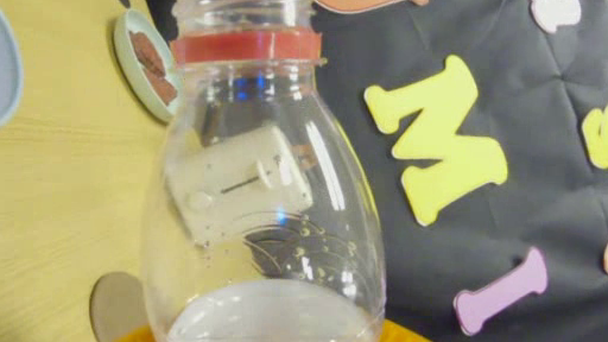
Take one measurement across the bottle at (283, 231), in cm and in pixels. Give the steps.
True size ≈ 5.9 cm
Endpoints: (144, 231), (379, 231)
Apparent size = 379 - 144 = 235 px
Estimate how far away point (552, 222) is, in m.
0.838
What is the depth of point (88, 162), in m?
0.385
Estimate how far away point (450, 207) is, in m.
0.819
